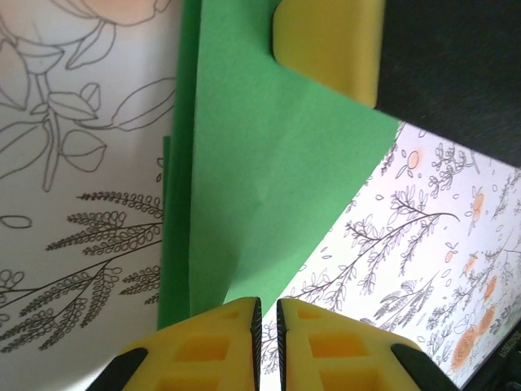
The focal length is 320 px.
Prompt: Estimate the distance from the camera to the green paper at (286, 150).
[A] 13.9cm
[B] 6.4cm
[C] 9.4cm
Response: C

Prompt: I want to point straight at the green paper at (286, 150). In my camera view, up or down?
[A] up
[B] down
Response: A

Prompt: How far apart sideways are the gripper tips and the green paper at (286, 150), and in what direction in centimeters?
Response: 0.5cm to the right

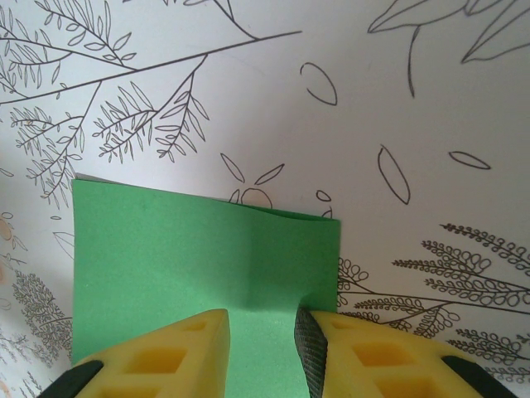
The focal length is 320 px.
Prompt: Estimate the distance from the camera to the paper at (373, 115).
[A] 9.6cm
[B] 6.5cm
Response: B

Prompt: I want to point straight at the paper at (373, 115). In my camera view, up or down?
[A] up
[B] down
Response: A

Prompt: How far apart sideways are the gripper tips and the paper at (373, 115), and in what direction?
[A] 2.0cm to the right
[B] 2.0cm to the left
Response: A

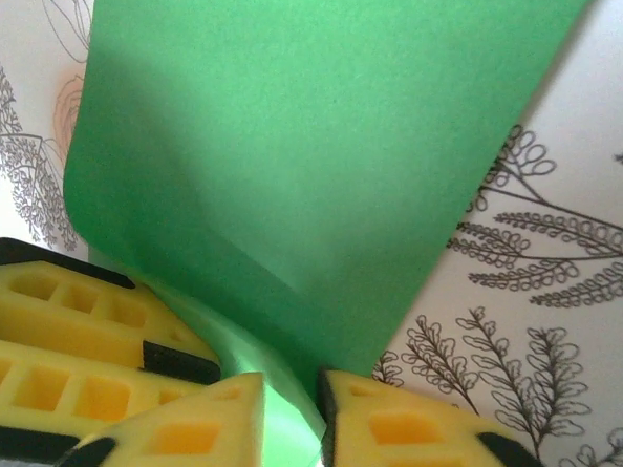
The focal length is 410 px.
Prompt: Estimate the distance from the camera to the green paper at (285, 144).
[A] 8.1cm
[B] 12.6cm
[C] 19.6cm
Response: A

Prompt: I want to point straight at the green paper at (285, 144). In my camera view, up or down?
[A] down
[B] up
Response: B

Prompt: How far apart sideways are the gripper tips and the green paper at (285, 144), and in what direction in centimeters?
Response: 0.2cm to the left

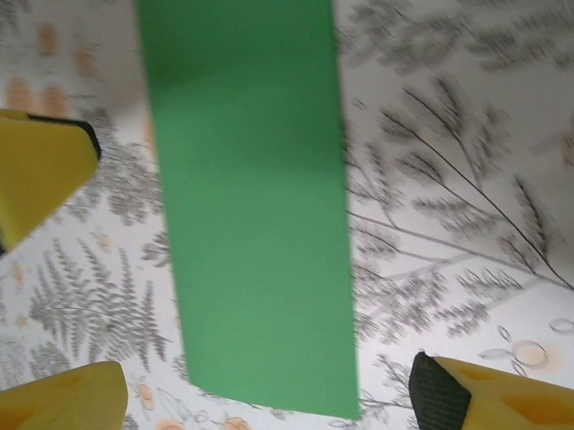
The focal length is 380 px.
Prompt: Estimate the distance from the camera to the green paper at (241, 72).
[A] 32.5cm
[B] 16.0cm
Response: B

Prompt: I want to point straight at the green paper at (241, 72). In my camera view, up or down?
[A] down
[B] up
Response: B

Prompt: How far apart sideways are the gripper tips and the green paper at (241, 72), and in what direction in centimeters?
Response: 1.1cm to the left

